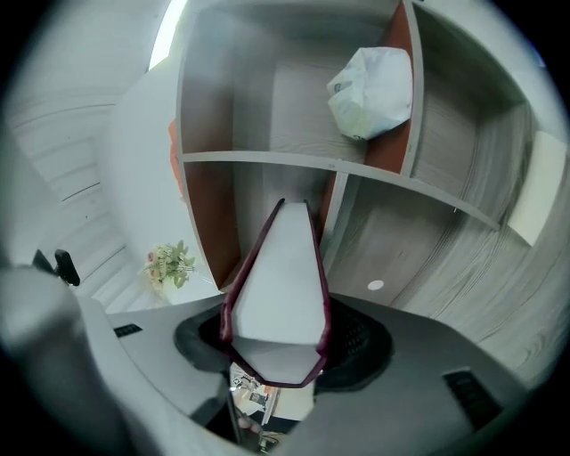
How far is the surface at (254, 174) beyond the surface at (201, 119) as seen from the camera? Measure in meters.
Approximately 0.119 meters.
Is the surface at (298, 129) out past 0.3 meters from the camera? Answer yes or no.
No.
Distance of the surface at (236, 186) from the lens? Measure in meters.
Approximately 0.301 meters.
In terms of depth, which comes first from the camera: the surface at (241, 199) or the surface at (194, 137)?
The surface at (194, 137).
Distance of the surface at (240, 106) from the lens? Measure in meters.
Approximately 0.216 meters.
